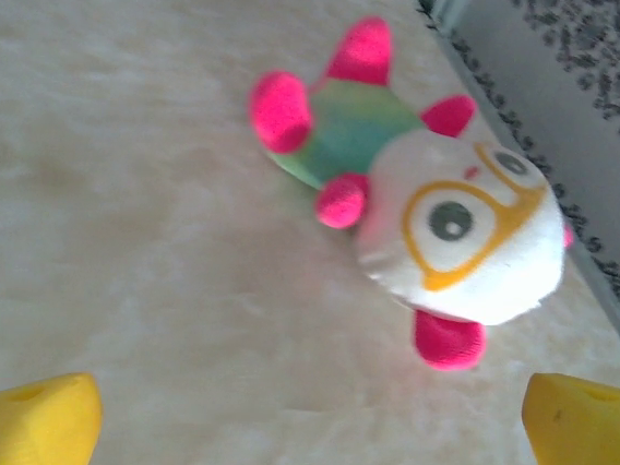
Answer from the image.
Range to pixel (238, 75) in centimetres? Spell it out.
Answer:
Thirty-four centimetres
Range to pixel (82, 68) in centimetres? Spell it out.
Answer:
Thirty-one centimetres
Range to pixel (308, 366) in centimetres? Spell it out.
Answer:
Twenty-three centimetres
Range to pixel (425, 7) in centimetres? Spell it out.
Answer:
Fifty-one centimetres
